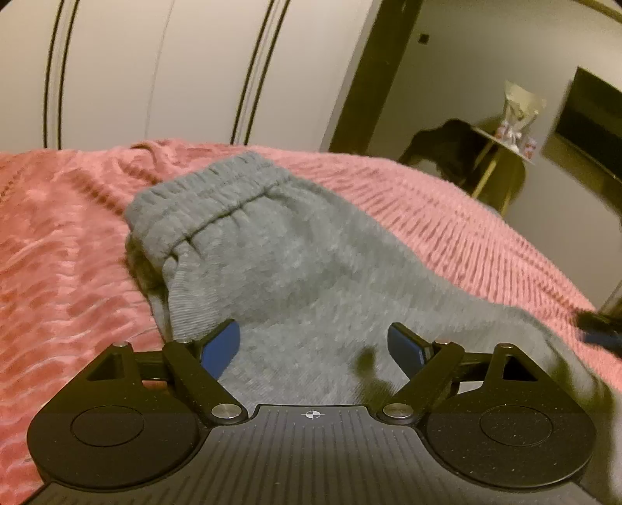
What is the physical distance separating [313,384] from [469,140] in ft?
6.401

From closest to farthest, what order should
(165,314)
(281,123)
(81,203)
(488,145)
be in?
(165,314) → (81,203) → (281,123) → (488,145)

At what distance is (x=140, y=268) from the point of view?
0.565 feet

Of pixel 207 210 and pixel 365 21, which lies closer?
pixel 207 210

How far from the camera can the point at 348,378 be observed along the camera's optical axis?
141 mm

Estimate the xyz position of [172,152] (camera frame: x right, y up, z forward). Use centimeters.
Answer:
(-17.9, 13.4, 32.6)

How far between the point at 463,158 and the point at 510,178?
355mm

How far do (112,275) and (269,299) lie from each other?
11.7 cm

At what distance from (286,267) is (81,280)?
14.5cm

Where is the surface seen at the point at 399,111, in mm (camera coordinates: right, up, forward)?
(748, 1257, 2215)

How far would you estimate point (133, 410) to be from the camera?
5.5 centimetres

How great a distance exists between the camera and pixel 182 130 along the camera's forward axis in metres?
0.958

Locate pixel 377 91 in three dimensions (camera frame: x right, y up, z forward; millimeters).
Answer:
(592, 1514, 2317)

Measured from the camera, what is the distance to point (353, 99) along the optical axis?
251.5cm

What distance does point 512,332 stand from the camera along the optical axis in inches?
8.10

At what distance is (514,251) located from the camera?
1.454 ft

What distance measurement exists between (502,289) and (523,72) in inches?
80.41

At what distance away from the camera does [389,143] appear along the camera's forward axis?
2.362m

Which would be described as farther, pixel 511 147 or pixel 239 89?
pixel 511 147

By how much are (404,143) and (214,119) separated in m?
1.738

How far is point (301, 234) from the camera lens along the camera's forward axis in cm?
18.6

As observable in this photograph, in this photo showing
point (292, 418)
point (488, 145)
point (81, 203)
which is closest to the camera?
point (292, 418)

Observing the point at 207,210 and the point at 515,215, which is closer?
the point at 207,210
